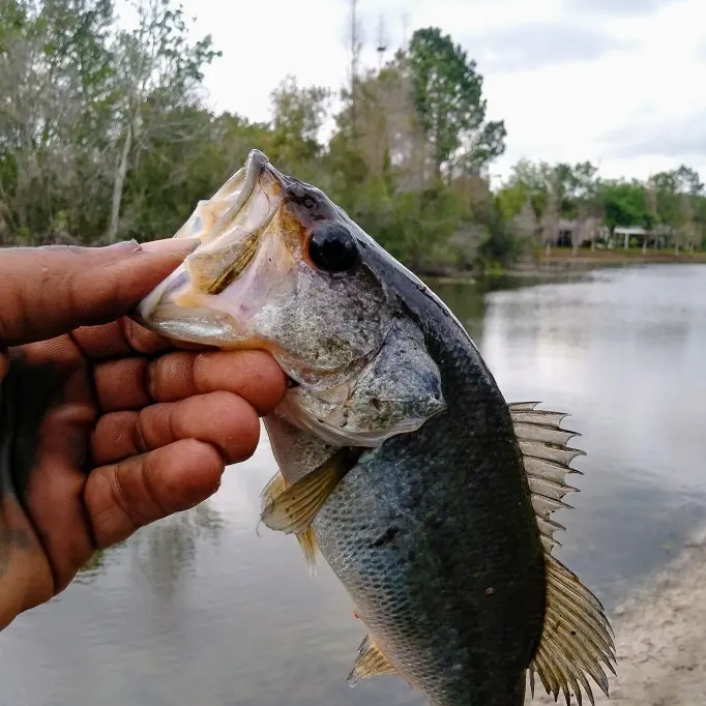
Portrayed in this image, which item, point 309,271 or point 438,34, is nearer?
point 309,271

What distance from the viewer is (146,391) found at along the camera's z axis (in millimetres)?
1969

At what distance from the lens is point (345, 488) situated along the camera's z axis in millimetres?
1808

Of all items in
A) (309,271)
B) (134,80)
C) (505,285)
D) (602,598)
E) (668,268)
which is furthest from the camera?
(668,268)

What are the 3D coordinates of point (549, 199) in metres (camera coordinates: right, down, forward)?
(21.51, -16.85, 79.69)

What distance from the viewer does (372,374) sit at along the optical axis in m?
1.71

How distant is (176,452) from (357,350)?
477mm

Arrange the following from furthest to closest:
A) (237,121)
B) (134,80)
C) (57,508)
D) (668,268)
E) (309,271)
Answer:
1. (668,268)
2. (237,121)
3. (134,80)
4. (57,508)
5. (309,271)

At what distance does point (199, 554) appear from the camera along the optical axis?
5.30 m

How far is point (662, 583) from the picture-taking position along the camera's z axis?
536 cm

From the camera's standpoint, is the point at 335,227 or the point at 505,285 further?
the point at 505,285

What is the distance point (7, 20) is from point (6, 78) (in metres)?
2.07

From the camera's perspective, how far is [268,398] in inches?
64.7

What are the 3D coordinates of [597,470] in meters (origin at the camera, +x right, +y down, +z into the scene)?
(2.53, 1.21, 7.50)

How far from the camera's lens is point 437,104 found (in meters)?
61.0

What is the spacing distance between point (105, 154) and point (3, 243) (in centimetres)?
386

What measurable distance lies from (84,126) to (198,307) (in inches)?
840

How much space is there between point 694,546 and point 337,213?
18.0 feet

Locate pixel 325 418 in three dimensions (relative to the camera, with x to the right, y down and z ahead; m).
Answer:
(-0.06, 0.15, 1.70)

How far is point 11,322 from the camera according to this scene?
1726 millimetres

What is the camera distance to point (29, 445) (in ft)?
6.42

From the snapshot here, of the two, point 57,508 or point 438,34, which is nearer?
point 57,508

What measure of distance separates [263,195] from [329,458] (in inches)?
25.8
